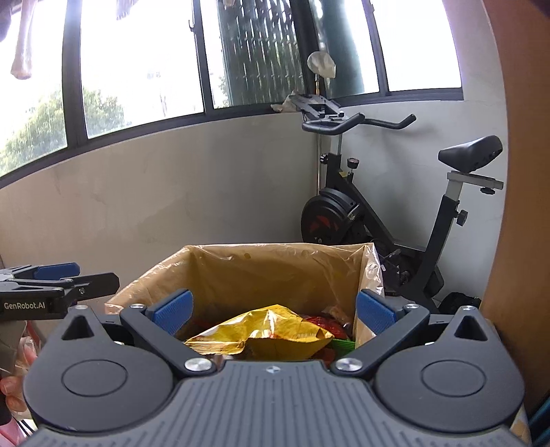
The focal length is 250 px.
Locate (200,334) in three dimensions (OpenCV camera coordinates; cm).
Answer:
(-6.5, 9.8, 20.9)

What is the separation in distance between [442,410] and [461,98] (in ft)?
3.877

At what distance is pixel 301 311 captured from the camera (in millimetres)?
379

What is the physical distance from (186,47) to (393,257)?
1.480 m

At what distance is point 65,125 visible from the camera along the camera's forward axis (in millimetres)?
909

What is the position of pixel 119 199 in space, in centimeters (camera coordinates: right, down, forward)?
(-70.7, -11.9, 101.8)

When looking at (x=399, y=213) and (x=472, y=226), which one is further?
(x=399, y=213)

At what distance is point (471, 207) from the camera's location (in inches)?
31.92

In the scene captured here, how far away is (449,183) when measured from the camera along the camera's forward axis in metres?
0.686

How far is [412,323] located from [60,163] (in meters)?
1.299

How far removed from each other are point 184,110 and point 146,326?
141.7 cm

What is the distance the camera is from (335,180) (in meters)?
1.159

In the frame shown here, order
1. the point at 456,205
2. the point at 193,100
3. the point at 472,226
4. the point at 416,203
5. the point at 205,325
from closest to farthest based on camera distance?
the point at 205,325
the point at 456,205
the point at 472,226
the point at 416,203
the point at 193,100

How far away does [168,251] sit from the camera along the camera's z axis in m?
1.197

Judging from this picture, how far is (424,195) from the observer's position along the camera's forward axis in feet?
3.386

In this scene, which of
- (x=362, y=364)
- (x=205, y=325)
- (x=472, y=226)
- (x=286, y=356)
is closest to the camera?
(x=362, y=364)

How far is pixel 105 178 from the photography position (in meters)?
0.966

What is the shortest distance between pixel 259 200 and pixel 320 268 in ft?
3.578

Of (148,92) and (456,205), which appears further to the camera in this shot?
(148,92)

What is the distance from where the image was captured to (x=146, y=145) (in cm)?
103.9

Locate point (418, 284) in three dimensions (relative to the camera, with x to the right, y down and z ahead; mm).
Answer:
(589, 236, 894)

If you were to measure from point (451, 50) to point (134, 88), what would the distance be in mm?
1595
